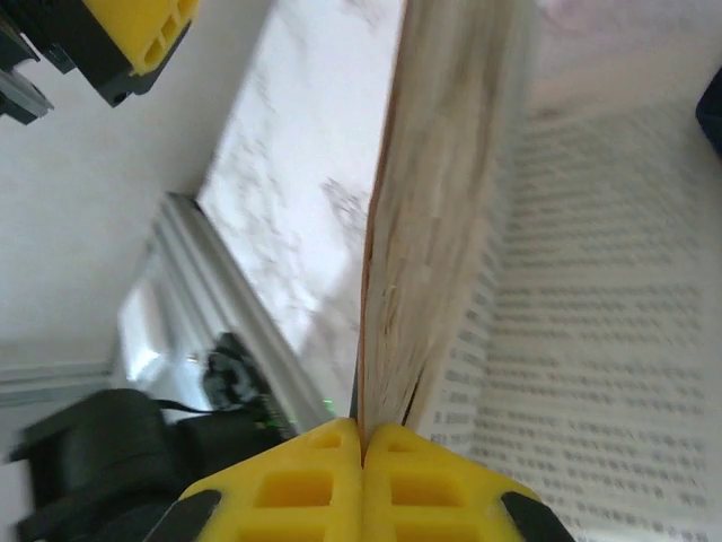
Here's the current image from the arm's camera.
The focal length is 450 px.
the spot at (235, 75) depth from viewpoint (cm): 45.7
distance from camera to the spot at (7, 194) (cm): 41.5
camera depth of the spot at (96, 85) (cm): 15.9
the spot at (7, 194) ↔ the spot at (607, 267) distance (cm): 49.9
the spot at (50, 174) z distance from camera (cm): 42.5
